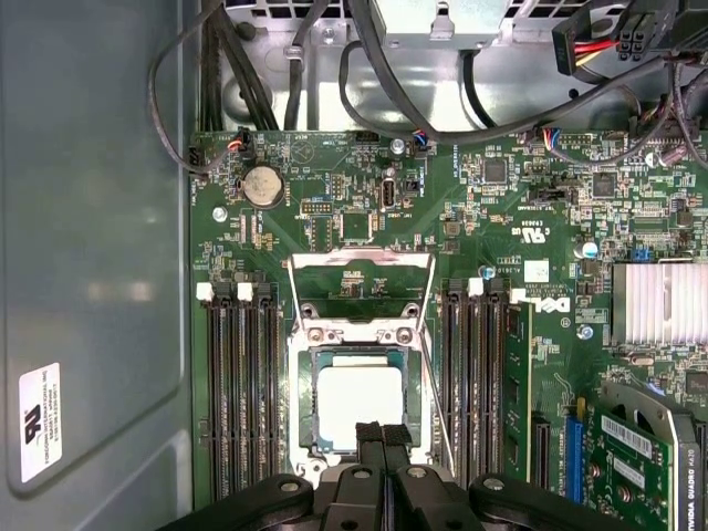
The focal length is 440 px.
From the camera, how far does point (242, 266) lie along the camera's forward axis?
0.765ft

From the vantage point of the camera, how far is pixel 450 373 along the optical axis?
0.232 metres

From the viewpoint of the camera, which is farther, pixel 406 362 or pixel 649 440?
pixel 406 362

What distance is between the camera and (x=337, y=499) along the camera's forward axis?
0.097 meters

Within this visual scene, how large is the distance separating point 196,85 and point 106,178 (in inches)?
4.19

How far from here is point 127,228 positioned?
0.174 meters

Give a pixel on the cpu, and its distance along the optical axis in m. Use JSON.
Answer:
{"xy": [358, 398], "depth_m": 0.226}

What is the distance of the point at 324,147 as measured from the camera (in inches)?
9.12

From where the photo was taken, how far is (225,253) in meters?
0.233

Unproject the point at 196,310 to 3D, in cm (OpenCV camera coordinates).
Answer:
(-8.4, 2.1, 23.3)

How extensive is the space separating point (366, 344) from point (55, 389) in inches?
5.43

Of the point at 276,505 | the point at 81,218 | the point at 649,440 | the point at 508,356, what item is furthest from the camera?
the point at 508,356

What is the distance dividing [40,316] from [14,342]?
0.011 metres

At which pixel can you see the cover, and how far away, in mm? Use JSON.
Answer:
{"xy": [358, 258], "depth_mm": 229}

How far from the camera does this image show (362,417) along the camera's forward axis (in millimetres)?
225

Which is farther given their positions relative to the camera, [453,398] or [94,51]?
[453,398]

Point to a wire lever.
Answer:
(435,393)

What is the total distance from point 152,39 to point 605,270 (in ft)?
0.822

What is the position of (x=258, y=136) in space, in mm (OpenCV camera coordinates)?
(-51, -71, 232)

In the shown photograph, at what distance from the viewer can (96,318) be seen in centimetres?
15.4
